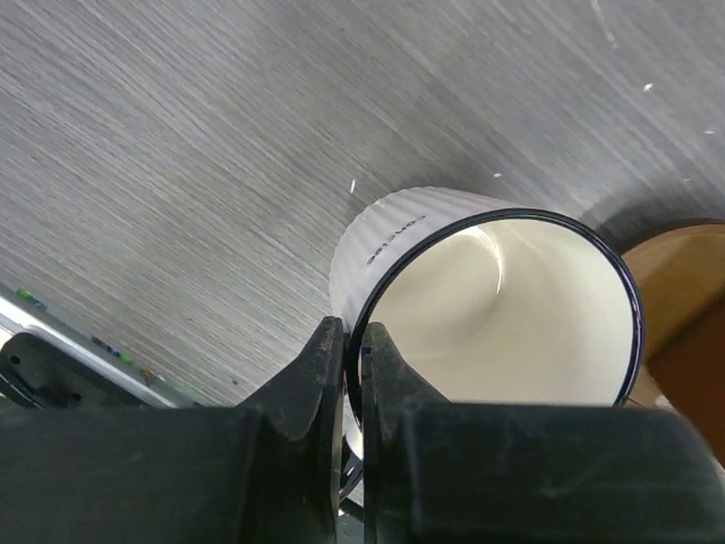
Q: Looking at this photo, is pixel (x=651, y=516) or pixel (x=76, y=149) farther from where the picture was taken?
(1) pixel (x=651, y=516)
(2) pixel (x=76, y=149)
A: 2
Q: How far does pixel (x=292, y=34) lie from the point of view of this shot?
(1) 133 millimeters
(2) 215 millimeters
(3) 347 millimeters
A: 2
Q: Taking pixel (x=573, y=400) as the reference, how far behind it is pixel (x=196, y=339) in depth?
(1) 130 millimeters
(2) 229 millimeters
(3) 73 millimeters
(4) 42 millimeters
A: 1
Q: is pixel (x=450, y=325) closer than 490 millimeters to the camera
(1) No
(2) Yes
A: 2
Q: what's the real distance pixel (x=196, y=339) to pixel (x=573, y=400)
(1) 145 millimeters
(2) 208 millimeters
(3) 301 millimeters
A: 2
Q: Give me the depth of pixel (x=329, y=261).
(1) 259 millimeters
(2) 383 millimeters
(3) 839 millimeters
(4) 567 millimeters
A: 1
Q: Say how far pixel (x=329, y=261) is from pixel (x=292, y=34).
(1) 109 millimeters
(2) 219 millimeters
(3) 54 millimeters
(4) 27 millimeters
A: 1
